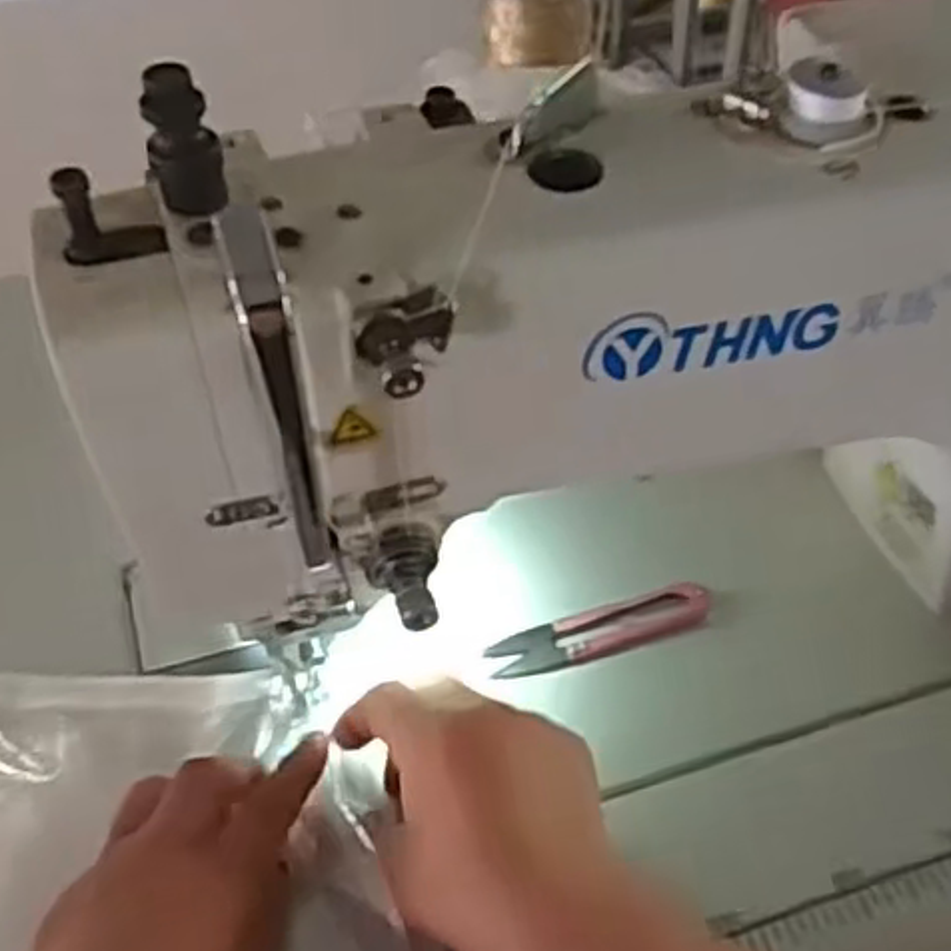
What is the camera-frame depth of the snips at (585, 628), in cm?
52.6
